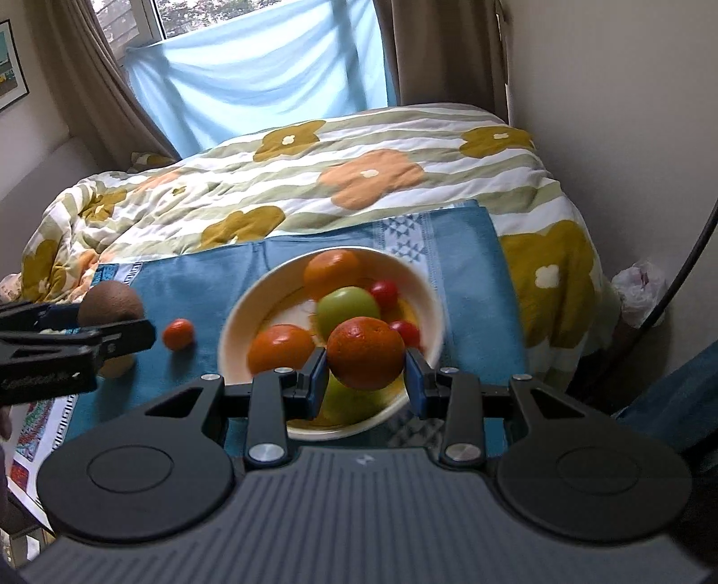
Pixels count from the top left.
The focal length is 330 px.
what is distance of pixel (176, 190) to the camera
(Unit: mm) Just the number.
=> 1077
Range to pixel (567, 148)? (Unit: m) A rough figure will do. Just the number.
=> 0.86
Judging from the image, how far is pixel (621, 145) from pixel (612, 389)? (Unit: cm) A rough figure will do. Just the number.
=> 58
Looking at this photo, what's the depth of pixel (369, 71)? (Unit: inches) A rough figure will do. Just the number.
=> 54
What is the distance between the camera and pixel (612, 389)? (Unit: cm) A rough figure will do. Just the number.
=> 56
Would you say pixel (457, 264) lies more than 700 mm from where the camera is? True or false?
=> false
